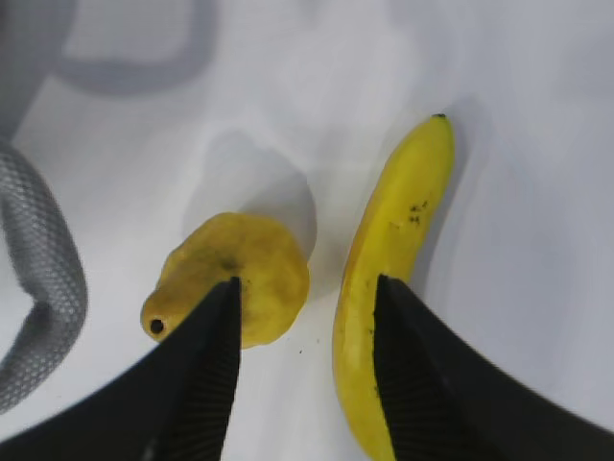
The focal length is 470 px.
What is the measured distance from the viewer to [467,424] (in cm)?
6.3

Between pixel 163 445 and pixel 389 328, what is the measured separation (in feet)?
0.18

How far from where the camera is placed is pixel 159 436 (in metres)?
0.06

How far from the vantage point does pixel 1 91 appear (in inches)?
10.91

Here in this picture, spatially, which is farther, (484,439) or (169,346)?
(169,346)

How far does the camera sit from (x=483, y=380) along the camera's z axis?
7.5cm

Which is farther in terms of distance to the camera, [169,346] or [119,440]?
[169,346]

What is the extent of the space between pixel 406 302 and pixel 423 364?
2.3 cm

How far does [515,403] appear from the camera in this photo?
2.71 inches

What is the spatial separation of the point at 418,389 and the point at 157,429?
0.04 m

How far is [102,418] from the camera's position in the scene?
0.214 feet

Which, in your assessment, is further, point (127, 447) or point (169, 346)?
point (169, 346)

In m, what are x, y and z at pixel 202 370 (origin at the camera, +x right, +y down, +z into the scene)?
(-0.019, 0.028, 0.084)

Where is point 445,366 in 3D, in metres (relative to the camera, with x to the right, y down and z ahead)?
(0.023, 0.026, 0.079)

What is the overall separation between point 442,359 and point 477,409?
15 millimetres

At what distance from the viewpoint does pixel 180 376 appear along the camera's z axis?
0.251 ft

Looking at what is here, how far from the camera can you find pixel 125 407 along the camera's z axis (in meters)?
0.07

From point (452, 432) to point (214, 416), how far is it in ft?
0.16

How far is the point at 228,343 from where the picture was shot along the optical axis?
0.343 ft

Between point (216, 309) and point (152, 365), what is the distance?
0.02 m

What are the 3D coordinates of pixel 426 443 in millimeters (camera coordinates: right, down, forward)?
(19, 38, 78)
